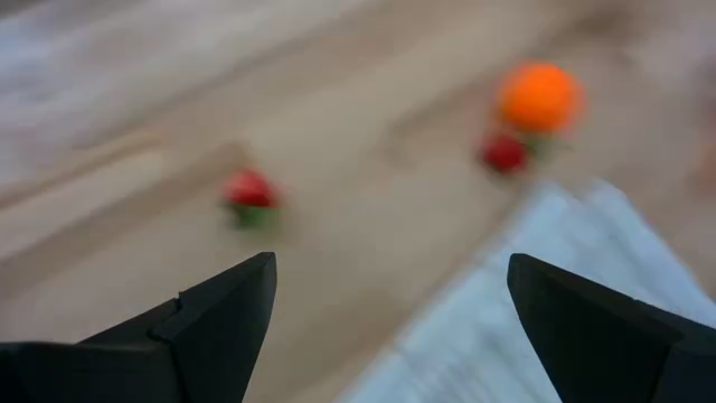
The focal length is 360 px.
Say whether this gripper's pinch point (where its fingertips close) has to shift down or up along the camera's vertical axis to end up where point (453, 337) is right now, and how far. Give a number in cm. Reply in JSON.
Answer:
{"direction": "down", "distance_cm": 6.1}

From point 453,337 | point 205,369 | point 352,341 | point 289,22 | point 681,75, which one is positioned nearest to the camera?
point 205,369

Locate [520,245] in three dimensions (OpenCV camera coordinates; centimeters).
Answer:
(10.7, 2.7, 24.1)

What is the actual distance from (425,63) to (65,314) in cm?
30.6

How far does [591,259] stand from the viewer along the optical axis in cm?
22.8

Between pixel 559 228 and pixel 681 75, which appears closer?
pixel 559 228

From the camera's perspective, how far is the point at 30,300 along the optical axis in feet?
0.743

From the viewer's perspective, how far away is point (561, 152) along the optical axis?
0.928 feet

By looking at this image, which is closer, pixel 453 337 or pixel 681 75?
pixel 453 337

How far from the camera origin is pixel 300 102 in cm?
27.0

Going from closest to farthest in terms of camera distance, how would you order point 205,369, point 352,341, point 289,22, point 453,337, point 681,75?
point 205,369 < point 453,337 < point 352,341 < point 289,22 < point 681,75

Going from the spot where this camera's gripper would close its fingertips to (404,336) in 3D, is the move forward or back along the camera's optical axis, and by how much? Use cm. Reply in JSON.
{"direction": "forward", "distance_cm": 12.8}

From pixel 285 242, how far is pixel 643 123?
0.304 metres

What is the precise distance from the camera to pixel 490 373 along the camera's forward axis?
0.218 m

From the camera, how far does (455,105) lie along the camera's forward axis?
0.282 meters

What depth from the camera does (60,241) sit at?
0.771 feet

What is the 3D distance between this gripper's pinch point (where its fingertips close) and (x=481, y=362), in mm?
145

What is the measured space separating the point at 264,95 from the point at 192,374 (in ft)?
0.776

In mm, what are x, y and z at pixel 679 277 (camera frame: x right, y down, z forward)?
(209, 47, 235)

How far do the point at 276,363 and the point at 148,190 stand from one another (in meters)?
0.145

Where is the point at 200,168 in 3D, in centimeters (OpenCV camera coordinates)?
(-11.2, -2.6, 25.3)

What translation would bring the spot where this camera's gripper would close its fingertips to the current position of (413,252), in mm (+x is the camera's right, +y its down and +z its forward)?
(27, 14, 146)

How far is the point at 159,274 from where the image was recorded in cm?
23.7

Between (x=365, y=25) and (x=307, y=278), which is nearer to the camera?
(x=307, y=278)

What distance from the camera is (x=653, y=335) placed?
0.061 metres

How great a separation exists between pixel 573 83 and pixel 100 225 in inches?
13.49
